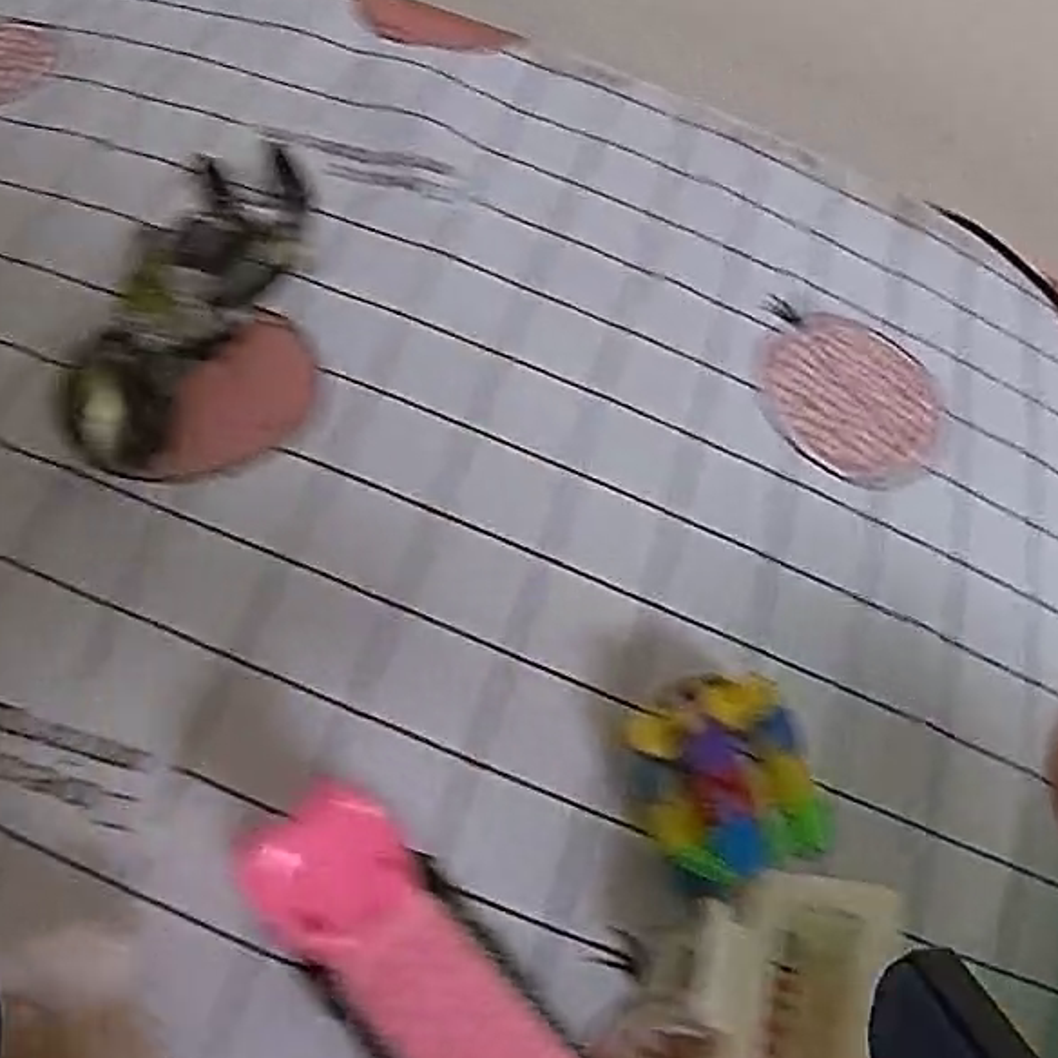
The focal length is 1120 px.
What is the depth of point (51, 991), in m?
0.186
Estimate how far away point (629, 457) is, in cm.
29.8
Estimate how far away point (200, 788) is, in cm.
23.9
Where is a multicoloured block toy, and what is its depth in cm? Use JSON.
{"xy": [729, 807], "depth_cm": 22.0}
